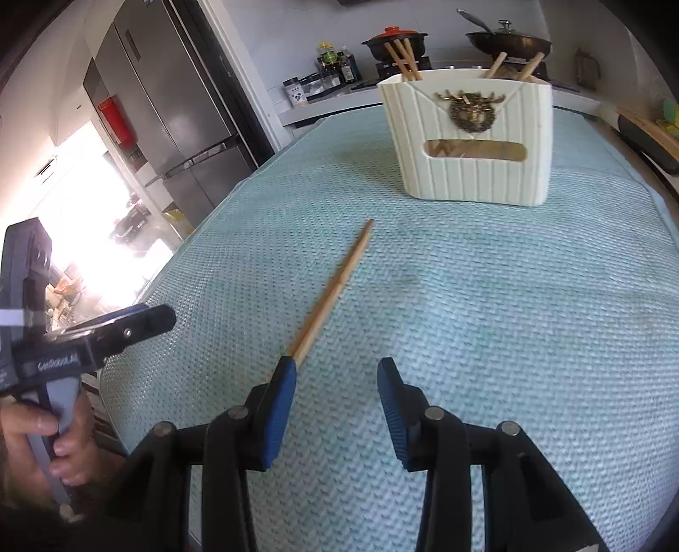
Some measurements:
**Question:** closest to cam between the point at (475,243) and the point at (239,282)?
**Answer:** the point at (475,243)

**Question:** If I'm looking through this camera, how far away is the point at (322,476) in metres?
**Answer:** 0.118 metres

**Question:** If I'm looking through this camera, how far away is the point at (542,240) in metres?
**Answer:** 0.164 metres

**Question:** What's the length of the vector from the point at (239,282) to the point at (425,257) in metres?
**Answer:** 0.184 metres

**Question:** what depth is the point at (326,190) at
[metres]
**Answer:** 0.331 metres

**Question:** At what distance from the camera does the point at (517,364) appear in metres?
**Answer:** 0.123 metres

